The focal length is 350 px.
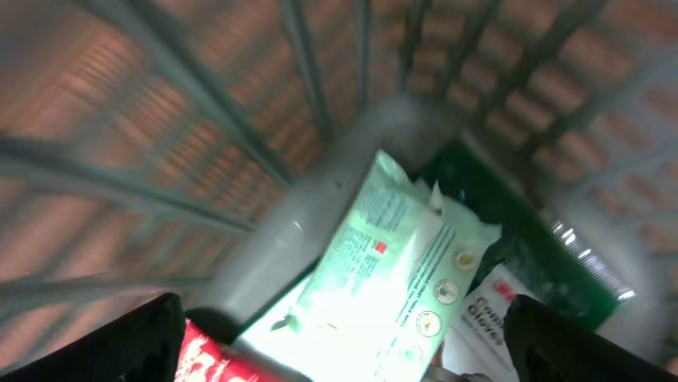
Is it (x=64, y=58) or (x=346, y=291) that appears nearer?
(x=64, y=58)

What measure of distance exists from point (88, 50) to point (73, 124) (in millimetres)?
16

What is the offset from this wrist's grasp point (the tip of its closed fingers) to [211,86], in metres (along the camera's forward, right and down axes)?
(0.001, -0.036, -0.063)

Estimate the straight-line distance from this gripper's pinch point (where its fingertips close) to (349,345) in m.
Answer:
0.114

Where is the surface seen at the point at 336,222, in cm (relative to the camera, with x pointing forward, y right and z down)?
(21.7, -0.3, 1.9)

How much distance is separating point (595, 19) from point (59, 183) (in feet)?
0.566

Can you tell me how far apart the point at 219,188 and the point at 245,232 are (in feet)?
0.197

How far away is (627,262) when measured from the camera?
0.205 metres

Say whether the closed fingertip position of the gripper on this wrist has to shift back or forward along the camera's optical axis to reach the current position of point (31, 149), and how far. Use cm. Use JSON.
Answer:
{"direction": "back", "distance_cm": 2.9}

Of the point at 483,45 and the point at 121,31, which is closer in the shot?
the point at 121,31

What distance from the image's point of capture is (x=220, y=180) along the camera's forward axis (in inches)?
5.29

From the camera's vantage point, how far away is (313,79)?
14.1 cm

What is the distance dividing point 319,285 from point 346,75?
4.62 inches

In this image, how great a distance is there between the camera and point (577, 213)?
210 mm

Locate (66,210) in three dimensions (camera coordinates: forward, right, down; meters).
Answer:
(0.083, -0.067, 0.005)

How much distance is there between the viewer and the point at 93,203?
0.088 metres

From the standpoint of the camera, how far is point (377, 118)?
22.3cm

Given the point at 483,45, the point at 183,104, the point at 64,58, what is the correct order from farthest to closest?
the point at 483,45 > the point at 183,104 > the point at 64,58

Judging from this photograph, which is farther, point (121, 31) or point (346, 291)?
point (346, 291)

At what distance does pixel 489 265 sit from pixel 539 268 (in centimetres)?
3.1

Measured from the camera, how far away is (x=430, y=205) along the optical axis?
0.204m

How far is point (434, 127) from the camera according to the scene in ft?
0.738

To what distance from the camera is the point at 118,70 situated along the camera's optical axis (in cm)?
7.1

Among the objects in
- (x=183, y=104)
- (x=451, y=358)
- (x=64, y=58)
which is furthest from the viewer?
(x=451, y=358)

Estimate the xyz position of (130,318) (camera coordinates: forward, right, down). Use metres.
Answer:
(0.078, -0.048, 0.029)

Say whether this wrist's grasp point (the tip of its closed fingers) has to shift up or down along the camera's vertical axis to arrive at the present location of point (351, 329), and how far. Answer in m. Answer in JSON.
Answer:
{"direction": "down", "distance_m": 0.045}

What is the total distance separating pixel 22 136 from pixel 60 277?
2.00 inches
